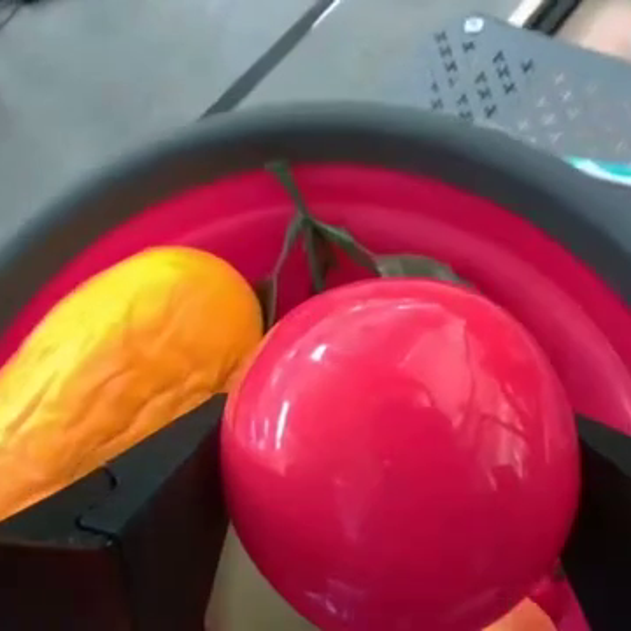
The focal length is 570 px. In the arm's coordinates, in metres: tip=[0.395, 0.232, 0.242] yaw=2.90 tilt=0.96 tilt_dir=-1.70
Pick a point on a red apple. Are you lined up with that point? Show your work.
Red apple: at (400, 465)
Going straight down, the gripper lands at: (383, 419)
Gap right in the picture ≈ 0.004 m
Gap up in the picture ≈ -0.021 m
Picture right, in the arm's axes = (cos(yaw), sin(yaw)) = (cos(2.90), sin(2.90)) = (-0.971, 0.239)
Picture up, in the arm's axes = (-sin(yaw), cos(yaw)) = (-0.239, -0.971)
Move = gap right × picture right + gap up × picture up = 0.004 × (-0.971, 0.239) + (-0.021) × (-0.239, -0.971) = (0.001, 0.021) m
Goal = tip + move = (0.395, 0.232) + (0.001, 0.021) = (0.396, 0.253) m
Length of the move = √(0.001² + 0.021²) = 0.021 m
Lined up (within 0.02 m)? 0.021 ≥ 0.02, so no
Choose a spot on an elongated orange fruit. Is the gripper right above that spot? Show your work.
Elongated orange fruit: at (99, 395)
Going straight down, the gripper lands at: (383, 419)
Gap right in the picture ≈ -0.065 m
Gap up in the picture ≈ 0.014 m
Picture right, in the arm's axes = (cos(yaw), sin(yaw)) = (cos(2.90), sin(2.90)) = (-0.971, 0.239)
Picture up, in the arm's axes = (-sin(yaw), cos(yaw)) = (-0.239, -0.971)
Move = gap right × picture right + gap up × picture up = -0.065 × (-0.971, 0.239) + 0.014 × (-0.239, -0.971) = (0.060, -0.029) m
Goal = tip + move = (0.395, 0.232) + (0.060, -0.029) = (0.455, 0.203) m
Length of the move = √(0.060² + (-0.029)²) = 0.067 m
Lined up (within 0.02 m)? 0.067 ≥ 0.02, so no
